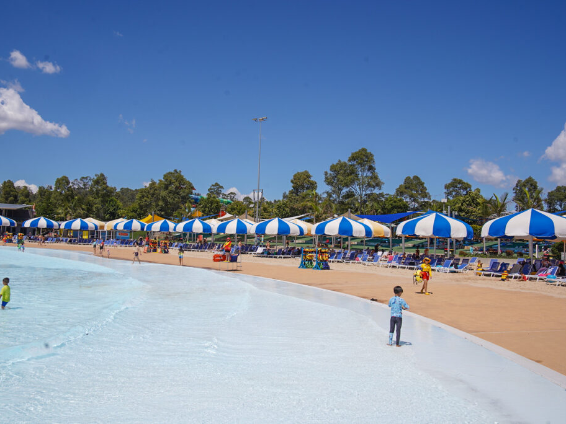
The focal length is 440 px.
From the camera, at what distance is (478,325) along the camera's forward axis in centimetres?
902

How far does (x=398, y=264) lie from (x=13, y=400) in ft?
62.8

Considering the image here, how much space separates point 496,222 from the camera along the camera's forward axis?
17.6 metres

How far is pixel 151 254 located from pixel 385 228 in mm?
17983

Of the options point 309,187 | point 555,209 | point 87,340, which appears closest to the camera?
point 87,340

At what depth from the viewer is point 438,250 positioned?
3747cm

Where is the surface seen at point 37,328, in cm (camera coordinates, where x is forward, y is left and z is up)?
(1008, 569, -270)

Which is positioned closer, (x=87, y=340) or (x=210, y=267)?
(x=87, y=340)

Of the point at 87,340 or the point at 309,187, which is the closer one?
the point at 87,340

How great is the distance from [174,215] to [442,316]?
173ft

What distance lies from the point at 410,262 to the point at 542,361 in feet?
52.6

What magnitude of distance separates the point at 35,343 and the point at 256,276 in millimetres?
10629

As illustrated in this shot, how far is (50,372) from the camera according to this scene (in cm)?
682

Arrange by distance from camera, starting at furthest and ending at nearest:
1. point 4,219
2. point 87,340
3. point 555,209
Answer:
point 555,209, point 4,219, point 87,340

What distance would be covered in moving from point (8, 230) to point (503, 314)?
64.7 meters

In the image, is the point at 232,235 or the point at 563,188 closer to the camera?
the point at 232,235

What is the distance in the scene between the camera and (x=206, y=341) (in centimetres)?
842

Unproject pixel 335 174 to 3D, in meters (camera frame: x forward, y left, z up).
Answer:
(52.03, -6.20, 4.45)

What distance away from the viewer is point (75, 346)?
829 centimetres

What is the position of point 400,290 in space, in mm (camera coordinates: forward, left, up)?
(7514, -2006, -1340)

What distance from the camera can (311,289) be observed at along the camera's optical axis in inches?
572

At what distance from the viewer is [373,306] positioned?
37.0ft

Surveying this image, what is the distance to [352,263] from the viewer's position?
83.8 feet
